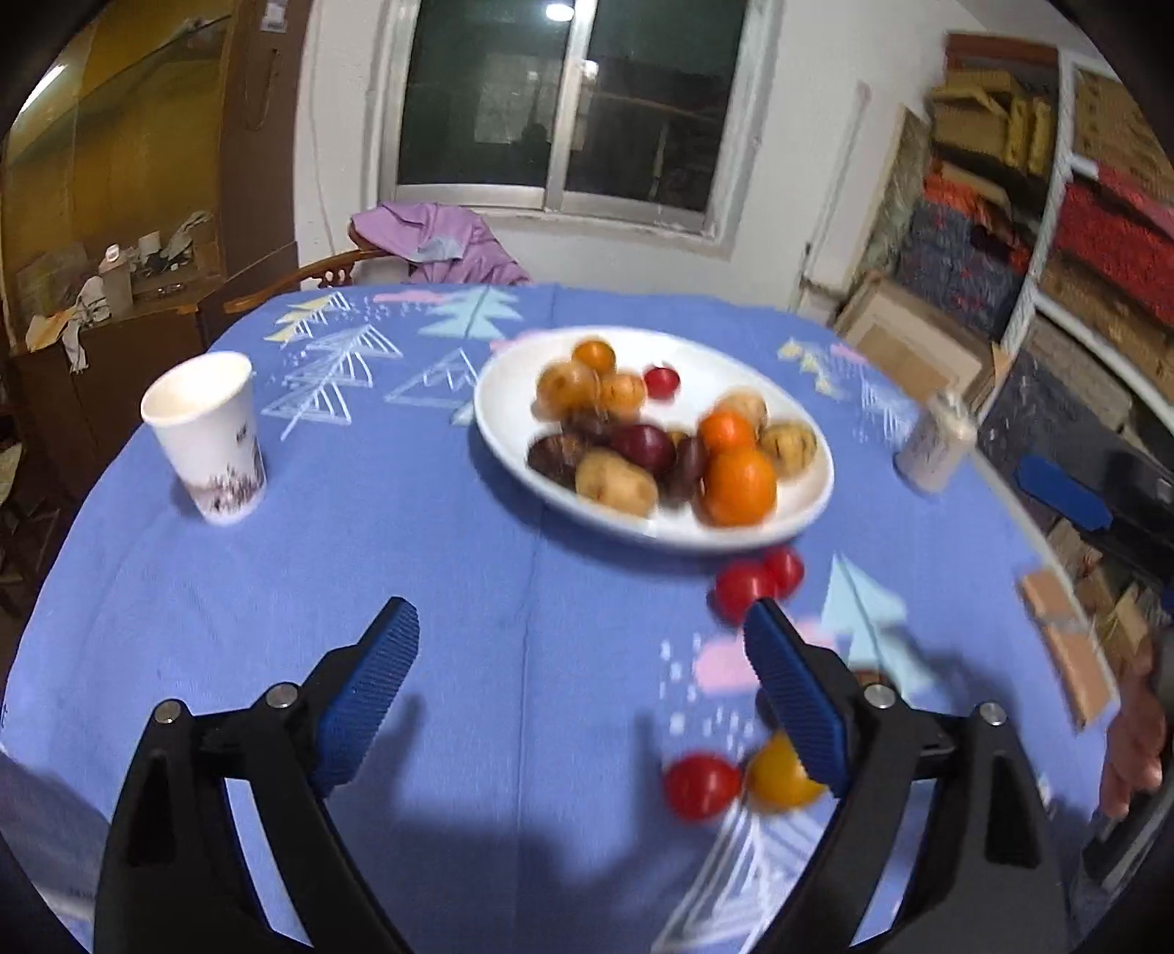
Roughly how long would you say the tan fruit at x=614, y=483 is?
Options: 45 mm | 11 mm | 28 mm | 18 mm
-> 45 mm
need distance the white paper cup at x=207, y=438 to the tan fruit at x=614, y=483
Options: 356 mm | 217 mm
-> 217 mm
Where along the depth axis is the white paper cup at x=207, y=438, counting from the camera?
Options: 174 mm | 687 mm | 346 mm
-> 174 mm
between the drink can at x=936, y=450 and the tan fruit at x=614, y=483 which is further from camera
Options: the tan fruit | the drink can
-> the drink can
